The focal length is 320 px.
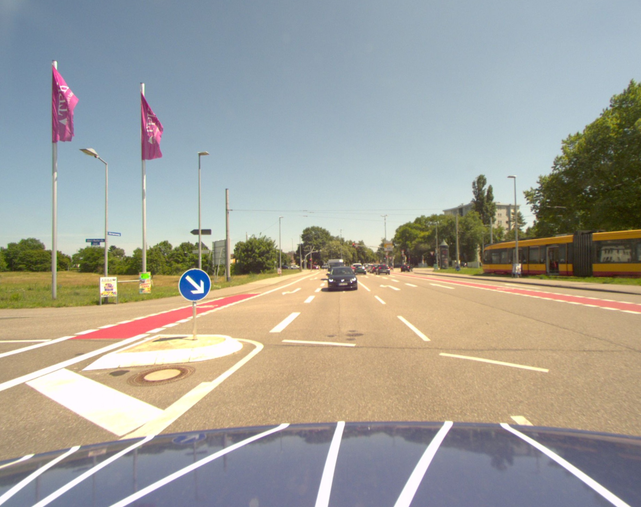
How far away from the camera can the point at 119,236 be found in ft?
51.9

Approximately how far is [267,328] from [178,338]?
82.2 inches

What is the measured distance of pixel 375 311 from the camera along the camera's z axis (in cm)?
1072

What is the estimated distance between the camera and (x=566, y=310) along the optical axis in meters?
9.44

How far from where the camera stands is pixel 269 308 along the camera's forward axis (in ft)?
41.5

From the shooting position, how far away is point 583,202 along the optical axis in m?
33.0

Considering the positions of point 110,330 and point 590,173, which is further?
point 590,173

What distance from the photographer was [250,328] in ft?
27.9

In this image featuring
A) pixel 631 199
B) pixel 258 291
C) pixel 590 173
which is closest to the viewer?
pixel 258 291

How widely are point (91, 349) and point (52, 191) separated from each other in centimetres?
1410

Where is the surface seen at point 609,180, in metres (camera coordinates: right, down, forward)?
(30.45, -7.61, 31.61)

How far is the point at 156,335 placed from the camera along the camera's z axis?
8093 mm

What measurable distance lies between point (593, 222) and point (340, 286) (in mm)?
32779

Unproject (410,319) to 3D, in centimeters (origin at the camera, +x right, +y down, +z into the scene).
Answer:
(262, 192, 901)

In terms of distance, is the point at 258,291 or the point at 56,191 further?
the point at 258,291

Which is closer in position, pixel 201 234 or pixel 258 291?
pixel 201 234

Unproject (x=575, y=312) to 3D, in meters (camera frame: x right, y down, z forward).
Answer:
(7.87, 1.82, 9.22)

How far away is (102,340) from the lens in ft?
25.7

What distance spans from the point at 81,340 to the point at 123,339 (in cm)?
99

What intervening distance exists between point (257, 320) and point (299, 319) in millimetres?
1270

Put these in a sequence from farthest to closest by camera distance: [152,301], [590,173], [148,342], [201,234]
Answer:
[590,173] > [201,234] > [152,301] > [148,342]

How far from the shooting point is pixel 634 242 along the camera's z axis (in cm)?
1879

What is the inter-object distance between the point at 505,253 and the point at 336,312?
1176 inches
